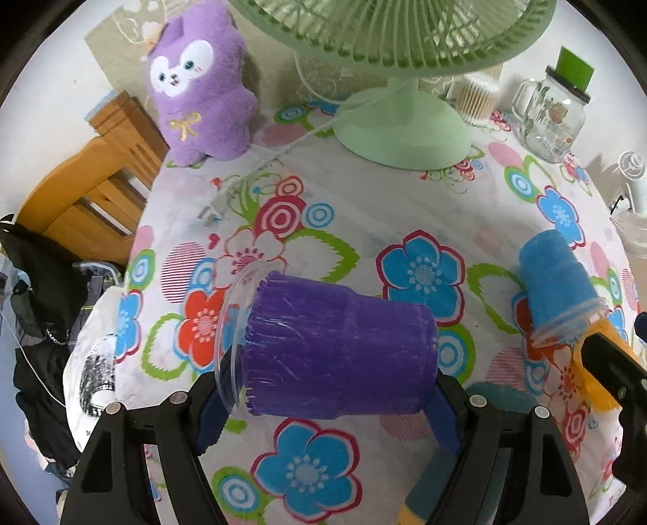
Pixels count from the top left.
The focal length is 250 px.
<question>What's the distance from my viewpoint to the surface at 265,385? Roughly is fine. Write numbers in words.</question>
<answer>Three inches.</answer>
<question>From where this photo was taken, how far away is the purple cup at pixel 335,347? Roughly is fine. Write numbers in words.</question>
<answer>Three inches.</answer>
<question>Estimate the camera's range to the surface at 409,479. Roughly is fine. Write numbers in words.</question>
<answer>Five inches.</answer>
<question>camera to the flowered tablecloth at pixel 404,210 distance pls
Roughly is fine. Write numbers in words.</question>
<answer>Eight inches.</answer>
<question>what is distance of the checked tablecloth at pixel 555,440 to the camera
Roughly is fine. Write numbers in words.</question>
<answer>Not in view.</answer>
